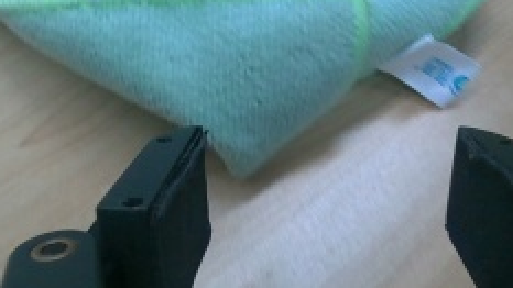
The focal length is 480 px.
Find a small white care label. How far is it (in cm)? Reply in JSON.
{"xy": [430, 64], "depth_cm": 18.2}
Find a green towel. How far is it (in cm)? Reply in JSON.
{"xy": [223, 9], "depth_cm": 15.3}
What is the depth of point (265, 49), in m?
0.153
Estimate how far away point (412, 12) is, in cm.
17.2
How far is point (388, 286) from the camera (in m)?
0.150
